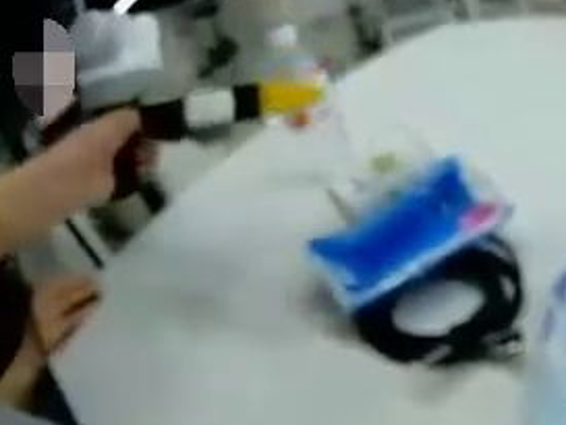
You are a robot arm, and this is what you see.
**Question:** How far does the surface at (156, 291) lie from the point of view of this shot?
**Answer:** I'd say 0.482 m.

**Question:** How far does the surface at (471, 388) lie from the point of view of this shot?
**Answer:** I'd say 0.205 m.

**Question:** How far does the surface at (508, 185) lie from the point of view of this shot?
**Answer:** I'd say 0.341 m.

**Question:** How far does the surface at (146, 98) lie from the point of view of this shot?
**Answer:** I'd say 0.308 m.

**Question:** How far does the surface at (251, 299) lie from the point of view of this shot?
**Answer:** I'd say 0.375 m.

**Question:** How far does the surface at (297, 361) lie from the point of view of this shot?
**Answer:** I'd say 0.286 m.

